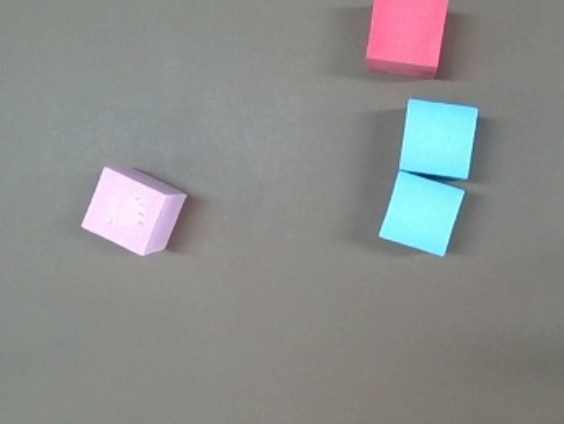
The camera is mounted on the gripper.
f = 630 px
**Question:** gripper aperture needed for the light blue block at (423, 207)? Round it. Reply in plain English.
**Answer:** roughly 2 inches

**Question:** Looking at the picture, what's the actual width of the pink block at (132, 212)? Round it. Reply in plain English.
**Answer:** I'd say 3 inches.

